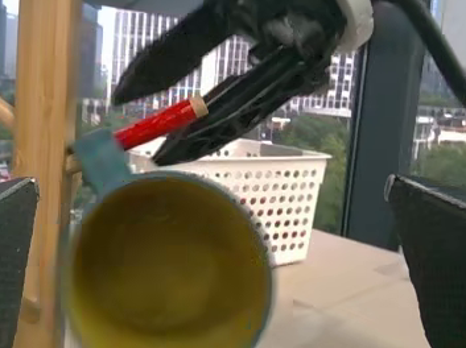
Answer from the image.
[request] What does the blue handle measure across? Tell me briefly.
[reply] 1.9 centimetres
